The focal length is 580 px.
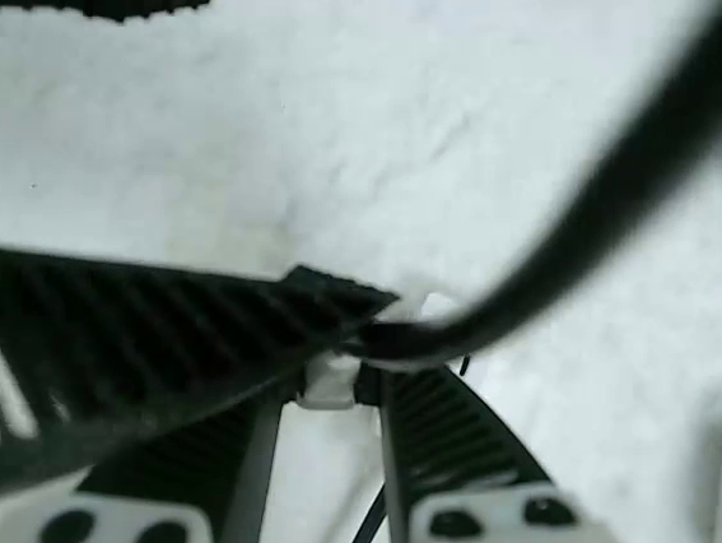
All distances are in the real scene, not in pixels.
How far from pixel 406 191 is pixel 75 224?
0.430 feet

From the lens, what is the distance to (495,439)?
3.74 inches

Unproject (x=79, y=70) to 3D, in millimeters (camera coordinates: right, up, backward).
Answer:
(-126, 90, -254)

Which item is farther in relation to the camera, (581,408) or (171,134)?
(171,134)

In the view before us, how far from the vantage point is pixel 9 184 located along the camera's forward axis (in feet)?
0.764

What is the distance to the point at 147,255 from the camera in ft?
0.721

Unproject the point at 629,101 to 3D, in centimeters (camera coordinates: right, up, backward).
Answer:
(10.5, 6.7, -23.0)

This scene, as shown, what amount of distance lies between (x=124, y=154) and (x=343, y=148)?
91 millimetres

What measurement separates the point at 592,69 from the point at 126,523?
23.3 cm

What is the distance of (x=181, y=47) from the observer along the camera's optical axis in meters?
0.256

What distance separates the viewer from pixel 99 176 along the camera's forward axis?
23.3 centimetres

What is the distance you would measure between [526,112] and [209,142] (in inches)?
5.09

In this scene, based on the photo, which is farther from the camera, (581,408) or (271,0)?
(271,0)

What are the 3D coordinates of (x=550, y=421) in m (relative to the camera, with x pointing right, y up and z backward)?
(0.063, -0.049, -0.196)

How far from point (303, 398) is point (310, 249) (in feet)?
0.318

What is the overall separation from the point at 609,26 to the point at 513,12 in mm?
39

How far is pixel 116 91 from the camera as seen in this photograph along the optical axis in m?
0.249

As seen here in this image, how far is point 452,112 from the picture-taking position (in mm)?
234

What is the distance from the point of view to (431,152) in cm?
22.9

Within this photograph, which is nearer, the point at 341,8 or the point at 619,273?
the point at 619,273

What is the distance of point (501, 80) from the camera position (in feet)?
0.777
